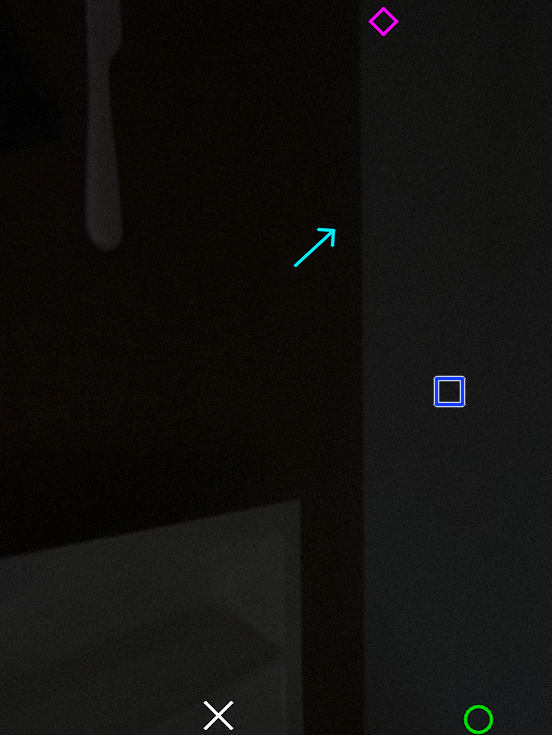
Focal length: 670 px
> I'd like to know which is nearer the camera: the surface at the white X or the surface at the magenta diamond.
The surface at the white X is closer to the camera.
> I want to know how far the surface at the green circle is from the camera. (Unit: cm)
Looks like 53.6 centimetres.
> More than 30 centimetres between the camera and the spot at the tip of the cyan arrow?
yes
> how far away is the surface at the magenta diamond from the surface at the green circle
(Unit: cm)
About 61.0 centimetres.
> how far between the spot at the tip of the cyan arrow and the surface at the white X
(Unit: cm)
About 38.9 centimetres apart.
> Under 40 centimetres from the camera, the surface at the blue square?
no
